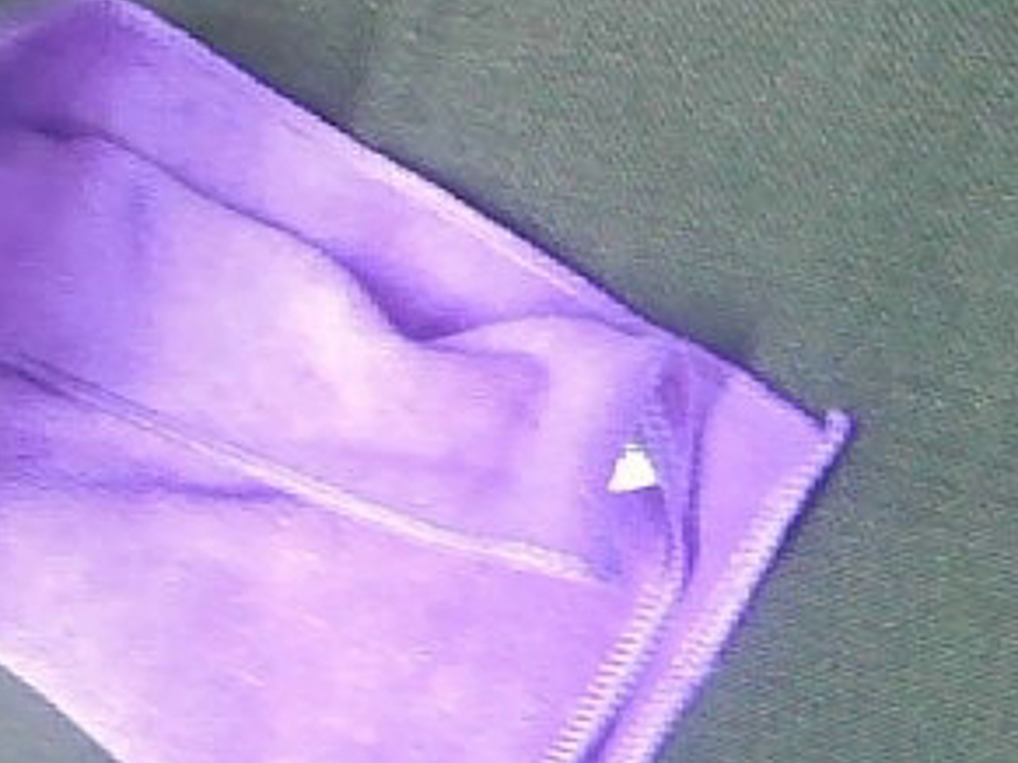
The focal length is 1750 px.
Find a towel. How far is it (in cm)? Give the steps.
Position in the image: (295, 523)
Opposite edges: (69, 716), (312, 116)
Span in the image = √((312 - 69)² + (716 - 116)²) = 647 px
Actual span ≈ 13.6 cm
Depth = focal length × actual span / span in the image = 1750 × 13.6 / 647 = 36.8 cm
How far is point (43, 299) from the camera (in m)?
0.378
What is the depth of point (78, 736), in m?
0.388
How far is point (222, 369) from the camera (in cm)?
36.0
